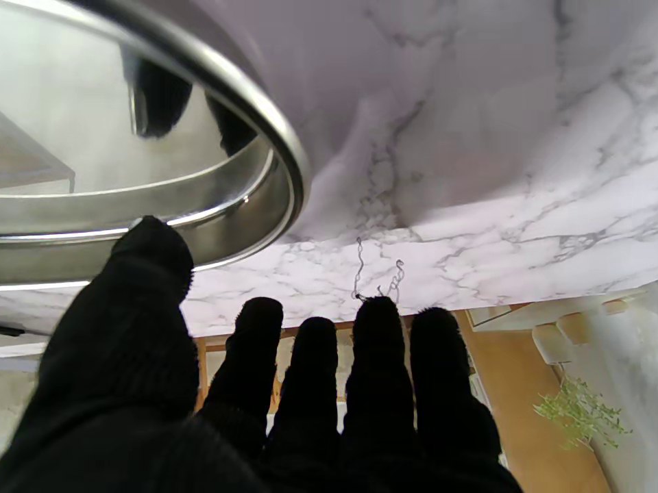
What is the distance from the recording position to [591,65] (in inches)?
3.83

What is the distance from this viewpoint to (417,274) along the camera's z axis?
267 millimetres

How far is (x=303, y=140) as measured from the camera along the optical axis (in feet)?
0.355

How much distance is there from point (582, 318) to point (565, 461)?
10.85 inches

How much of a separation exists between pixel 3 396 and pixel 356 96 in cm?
81.5

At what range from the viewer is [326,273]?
0.241 m

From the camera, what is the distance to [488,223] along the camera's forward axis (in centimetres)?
19.0

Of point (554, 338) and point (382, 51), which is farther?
point (554, 338)

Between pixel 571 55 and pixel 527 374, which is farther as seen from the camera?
pixel 527 374

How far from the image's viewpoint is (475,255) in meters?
0.243

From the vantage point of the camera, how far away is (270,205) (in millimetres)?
114

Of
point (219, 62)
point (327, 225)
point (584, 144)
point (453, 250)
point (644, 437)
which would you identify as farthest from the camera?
point (644, 437)

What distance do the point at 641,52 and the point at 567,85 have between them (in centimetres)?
1.5

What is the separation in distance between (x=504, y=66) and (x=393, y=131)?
3.0 cm

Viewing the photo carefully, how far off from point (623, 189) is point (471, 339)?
59.0cm

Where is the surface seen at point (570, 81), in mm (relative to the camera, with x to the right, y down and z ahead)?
(61, -42, 102)

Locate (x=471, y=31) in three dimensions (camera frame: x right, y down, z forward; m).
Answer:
(0.029, -0.045, 0.083)

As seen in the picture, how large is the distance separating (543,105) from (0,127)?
147 millimetres

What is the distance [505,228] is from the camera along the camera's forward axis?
20.0cm

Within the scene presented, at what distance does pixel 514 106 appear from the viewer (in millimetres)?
108

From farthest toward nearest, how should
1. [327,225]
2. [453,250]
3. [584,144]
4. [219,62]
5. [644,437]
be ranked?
1. [644,437]
2. [453,250]
3. [327,225]
4. [584,144]
5. [219,62]

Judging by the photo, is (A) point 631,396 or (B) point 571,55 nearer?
(B) point 571,55

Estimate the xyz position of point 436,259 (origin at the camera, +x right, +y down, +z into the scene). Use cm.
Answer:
(6.6, 0.8, 23.9)
